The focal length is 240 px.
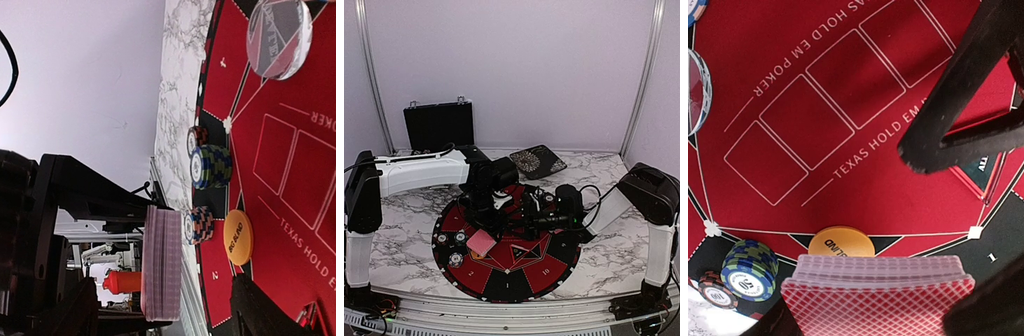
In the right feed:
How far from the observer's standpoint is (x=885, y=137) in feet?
0.445

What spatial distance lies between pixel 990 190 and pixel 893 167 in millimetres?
72

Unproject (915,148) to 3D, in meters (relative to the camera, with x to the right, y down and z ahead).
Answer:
(0.021, -0.007, 0.081)

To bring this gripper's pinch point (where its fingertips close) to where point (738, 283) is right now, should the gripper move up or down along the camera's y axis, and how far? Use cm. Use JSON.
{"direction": "down", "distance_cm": 2.6}

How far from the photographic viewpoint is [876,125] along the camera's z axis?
133 mm

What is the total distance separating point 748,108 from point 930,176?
11.9cm

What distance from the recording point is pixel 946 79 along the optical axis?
0.069 meters

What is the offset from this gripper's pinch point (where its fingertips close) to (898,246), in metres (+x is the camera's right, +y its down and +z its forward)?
(0.022, 0.003, 0.076)

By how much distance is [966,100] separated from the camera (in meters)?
0.072

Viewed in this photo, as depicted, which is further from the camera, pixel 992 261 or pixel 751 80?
pixel 992 261

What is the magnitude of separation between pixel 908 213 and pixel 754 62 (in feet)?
0.445

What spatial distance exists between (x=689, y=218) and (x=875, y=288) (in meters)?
0.161

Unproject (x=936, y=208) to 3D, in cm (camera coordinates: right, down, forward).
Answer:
(5.6, 2.8, 15.7)

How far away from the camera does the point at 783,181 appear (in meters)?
0.143

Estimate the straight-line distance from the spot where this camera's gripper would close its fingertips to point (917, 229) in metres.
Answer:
0.080

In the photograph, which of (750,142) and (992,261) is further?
(992,261)

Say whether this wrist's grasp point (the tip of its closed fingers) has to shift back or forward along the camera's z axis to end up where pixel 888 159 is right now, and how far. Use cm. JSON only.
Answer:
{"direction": "forward", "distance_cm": 5.0}

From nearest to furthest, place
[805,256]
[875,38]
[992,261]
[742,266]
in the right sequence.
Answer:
[805,256], [875,38], [742,266], [992,261]

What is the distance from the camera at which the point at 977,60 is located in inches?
2.55

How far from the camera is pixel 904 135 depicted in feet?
0.266

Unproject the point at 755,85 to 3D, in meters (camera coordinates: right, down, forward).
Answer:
(-0.057, -0.046, 0.120)

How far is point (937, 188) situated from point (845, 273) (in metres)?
0.098

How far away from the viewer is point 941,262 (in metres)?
0.078

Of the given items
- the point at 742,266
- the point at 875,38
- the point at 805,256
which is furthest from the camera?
the point at 742,266

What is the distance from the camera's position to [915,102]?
0.128 metres

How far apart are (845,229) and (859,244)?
0.66 inches
